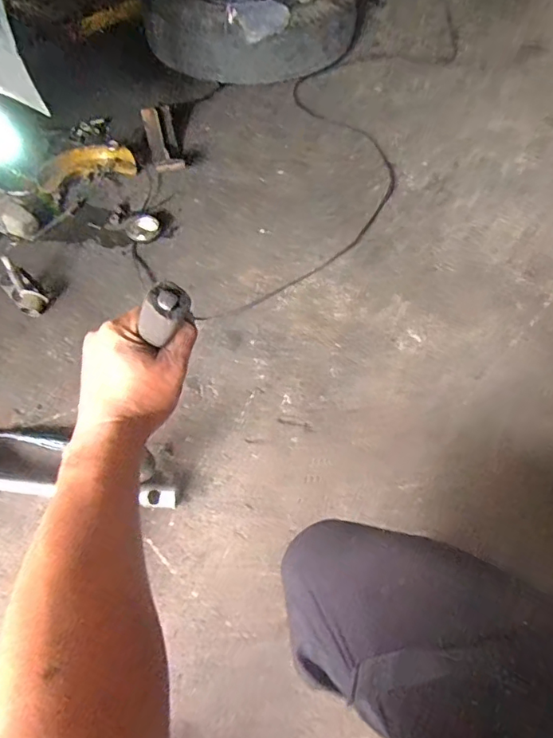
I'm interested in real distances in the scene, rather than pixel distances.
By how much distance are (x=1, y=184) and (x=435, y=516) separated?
1.29 meters

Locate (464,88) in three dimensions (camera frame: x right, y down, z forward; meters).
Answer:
(0.654, -0.979, 1.834)

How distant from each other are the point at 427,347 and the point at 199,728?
2.540ft

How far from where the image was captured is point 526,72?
1.90 meters

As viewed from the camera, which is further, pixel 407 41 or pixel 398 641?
pixel 407 41

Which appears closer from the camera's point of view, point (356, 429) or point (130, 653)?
point (130, 653)

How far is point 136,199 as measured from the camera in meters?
1.39

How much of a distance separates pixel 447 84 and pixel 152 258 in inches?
51.12

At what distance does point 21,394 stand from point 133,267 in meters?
0.40

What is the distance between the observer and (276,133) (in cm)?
162.6

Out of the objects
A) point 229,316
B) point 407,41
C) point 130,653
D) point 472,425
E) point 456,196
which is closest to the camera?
point 130,653

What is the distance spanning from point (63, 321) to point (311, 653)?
880mm

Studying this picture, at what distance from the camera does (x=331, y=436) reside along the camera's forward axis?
0.97 m

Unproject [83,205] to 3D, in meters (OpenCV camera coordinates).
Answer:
(-0.507, -0.430, 1.382)

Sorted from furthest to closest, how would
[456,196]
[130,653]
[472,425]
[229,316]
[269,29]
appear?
1. [269,29]
2. [456,196]
3. [229,316]
4. [472,425]
5. [130,653]

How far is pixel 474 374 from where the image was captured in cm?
104.2

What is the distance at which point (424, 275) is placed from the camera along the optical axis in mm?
1237

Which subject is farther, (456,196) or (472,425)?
(456,196)

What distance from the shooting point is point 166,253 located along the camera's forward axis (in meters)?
1.28

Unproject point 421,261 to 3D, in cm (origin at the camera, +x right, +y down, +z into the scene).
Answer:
(34.8, -25.7, 126.1)

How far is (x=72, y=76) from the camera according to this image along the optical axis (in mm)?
1711

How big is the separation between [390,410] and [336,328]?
228 millimetres

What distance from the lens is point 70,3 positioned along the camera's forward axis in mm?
1623
